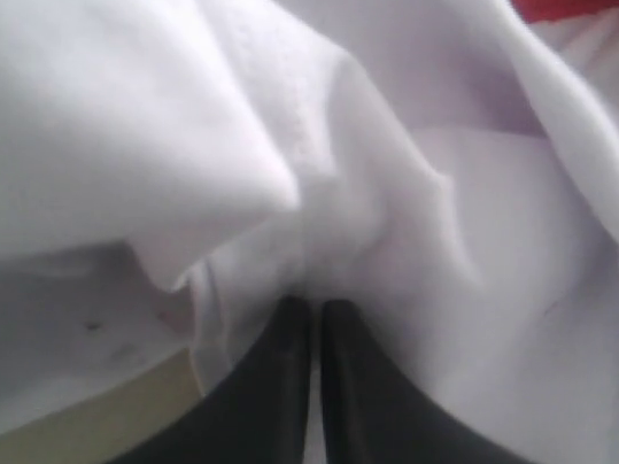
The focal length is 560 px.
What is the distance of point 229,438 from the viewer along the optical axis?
0.216 feet

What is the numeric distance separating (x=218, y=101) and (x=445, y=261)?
6.2 centimetres

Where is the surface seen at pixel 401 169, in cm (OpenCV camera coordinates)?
(2.1, -1.5, 13.0)

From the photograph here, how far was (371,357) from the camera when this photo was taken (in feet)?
0.298

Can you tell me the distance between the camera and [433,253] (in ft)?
0.430

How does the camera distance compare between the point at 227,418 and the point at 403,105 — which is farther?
the point at 403,105

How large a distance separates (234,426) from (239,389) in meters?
0.011

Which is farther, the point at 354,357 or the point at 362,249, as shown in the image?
the point at 362,249

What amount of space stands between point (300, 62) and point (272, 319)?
0.056 meters

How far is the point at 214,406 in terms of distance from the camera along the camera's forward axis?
2.96 inches

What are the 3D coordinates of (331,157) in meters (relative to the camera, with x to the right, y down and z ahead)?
(0.005, -0.016, 0.125)

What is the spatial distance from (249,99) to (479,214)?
0.207 ft

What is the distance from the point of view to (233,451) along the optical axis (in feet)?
0.204

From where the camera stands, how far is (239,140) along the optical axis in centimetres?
11.6

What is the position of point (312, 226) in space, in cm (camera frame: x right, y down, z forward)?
(0.1, -0.1, 12.3)

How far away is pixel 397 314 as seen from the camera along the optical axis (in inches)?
5.16

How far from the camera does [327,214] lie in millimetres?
123

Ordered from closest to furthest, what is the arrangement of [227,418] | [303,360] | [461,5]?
[227,418] → [303,360] → [461,5]

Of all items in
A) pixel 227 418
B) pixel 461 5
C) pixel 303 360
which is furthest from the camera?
pixel 461 5

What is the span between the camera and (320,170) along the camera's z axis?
121 millimetres

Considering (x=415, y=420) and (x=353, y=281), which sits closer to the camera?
(x=415, y=420)

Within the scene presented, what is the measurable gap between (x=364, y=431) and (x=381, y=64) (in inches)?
3.54

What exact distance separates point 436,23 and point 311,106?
3.8 centimetres
